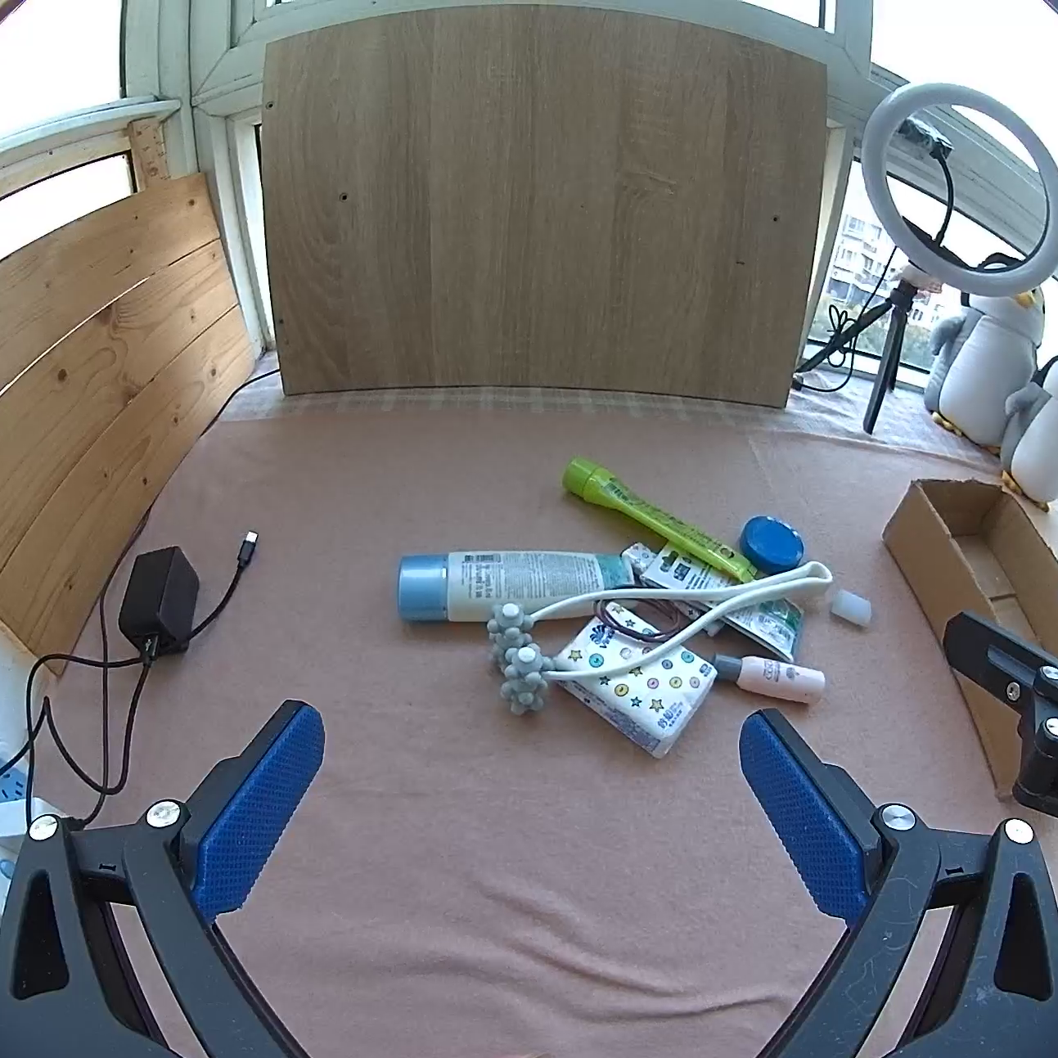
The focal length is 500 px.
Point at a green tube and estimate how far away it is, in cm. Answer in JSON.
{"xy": [587, 478], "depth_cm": 35.5}
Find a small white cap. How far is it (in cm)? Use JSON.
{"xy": [850, 607], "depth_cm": 30.1}
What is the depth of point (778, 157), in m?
0.322
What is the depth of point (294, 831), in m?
0.209
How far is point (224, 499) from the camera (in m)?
0.369
